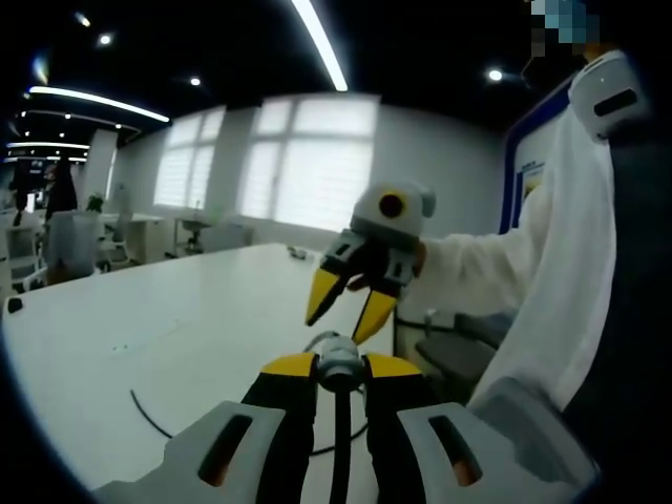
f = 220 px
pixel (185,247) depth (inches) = 105.2
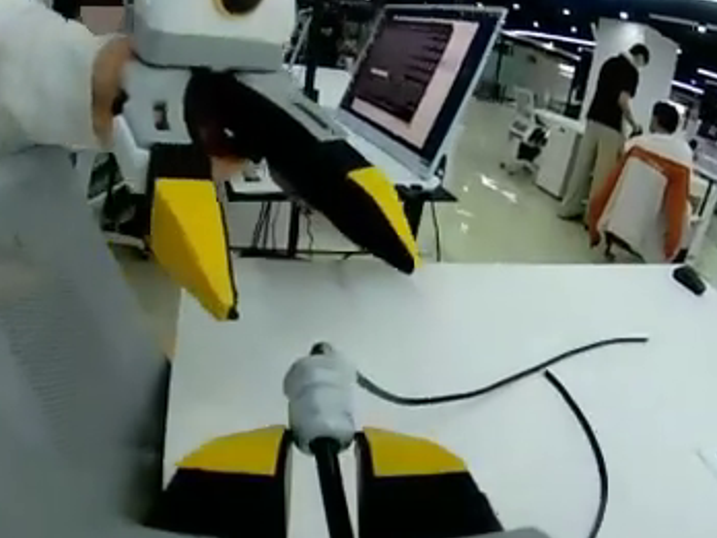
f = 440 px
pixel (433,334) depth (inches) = 20.6
